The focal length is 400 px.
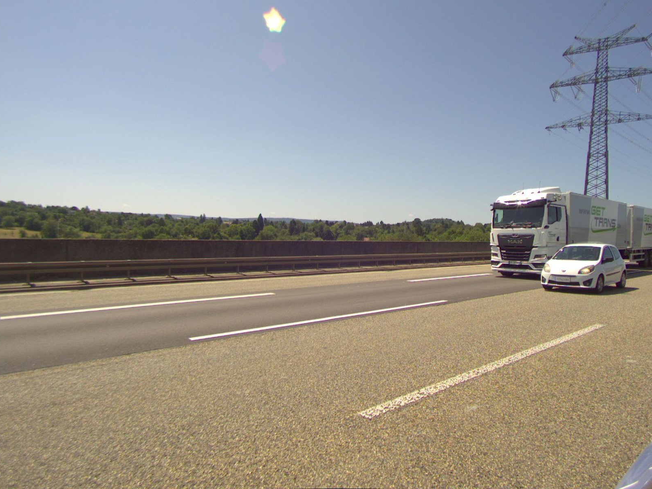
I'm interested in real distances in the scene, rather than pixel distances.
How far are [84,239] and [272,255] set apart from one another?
7.25 metres

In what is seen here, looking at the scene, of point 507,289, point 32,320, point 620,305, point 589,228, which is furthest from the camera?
point 589,228

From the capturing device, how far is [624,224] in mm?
21195

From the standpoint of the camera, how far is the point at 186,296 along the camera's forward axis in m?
11.0

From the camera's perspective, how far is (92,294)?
11365 millimetres

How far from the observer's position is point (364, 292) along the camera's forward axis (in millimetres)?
11546

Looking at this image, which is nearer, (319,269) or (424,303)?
(424,303)

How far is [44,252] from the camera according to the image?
1317 centimetres

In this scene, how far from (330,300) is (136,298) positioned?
491 centimetres

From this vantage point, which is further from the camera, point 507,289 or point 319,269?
point 319,269

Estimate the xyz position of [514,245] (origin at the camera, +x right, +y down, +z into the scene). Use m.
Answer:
(8.16, 0.02, 17.23)

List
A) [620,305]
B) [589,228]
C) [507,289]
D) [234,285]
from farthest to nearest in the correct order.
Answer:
[589,228], [234,285], [507,289], [620,305]

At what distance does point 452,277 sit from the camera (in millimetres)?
16416

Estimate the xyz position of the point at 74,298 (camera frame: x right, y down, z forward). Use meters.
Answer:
(-6.29, 1.31, 10.41)

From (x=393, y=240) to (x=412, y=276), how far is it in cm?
656

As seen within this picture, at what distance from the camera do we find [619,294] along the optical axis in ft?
36.3

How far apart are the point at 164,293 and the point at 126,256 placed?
13.8 ft

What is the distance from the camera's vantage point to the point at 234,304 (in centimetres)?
944

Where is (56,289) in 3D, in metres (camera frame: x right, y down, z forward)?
(-7.69, 1.23, 11.89)

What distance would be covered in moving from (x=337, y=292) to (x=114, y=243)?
8269 millimetres

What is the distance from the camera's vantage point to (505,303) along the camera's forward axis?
9.54 m

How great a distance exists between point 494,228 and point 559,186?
329 cm
